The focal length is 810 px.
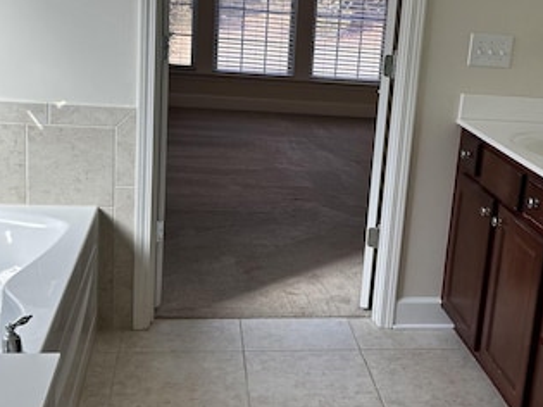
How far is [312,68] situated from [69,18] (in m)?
5.41

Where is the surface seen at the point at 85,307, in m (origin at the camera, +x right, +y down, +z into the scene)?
(-0.61, 0.34, 2.77)

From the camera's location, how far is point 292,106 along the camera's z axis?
26.7ft

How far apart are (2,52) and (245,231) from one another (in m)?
1.84

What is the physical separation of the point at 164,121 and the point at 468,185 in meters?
1.17

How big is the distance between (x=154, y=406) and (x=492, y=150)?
1.40 metres

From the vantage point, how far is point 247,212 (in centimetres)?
475

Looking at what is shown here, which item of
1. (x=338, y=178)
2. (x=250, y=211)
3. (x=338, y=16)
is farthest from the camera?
(x=338, y=16)

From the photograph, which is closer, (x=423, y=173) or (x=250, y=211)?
(x=423, y=173)

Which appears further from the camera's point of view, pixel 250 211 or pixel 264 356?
pixel 250 211

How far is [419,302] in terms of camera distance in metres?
3.27

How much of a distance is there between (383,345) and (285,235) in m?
1.36

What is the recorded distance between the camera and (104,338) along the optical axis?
3098 mm

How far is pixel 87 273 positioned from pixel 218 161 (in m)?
3.28

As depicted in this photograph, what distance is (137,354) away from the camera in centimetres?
299

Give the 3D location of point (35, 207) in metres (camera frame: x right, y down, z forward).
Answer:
(-0.83, 0.01, 2.97)

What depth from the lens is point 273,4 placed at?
25.8 ft

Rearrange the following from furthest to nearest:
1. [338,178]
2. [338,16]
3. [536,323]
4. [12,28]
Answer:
[338,16] → [338,178] → [12,28] → [536,323]

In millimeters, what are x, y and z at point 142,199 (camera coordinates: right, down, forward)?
(-468, -17, 3037)

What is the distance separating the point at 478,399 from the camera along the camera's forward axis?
9.04 ft

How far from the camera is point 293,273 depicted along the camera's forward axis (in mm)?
3816

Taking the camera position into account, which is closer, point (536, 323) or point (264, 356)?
point (536, 323)

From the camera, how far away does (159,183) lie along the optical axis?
311cm
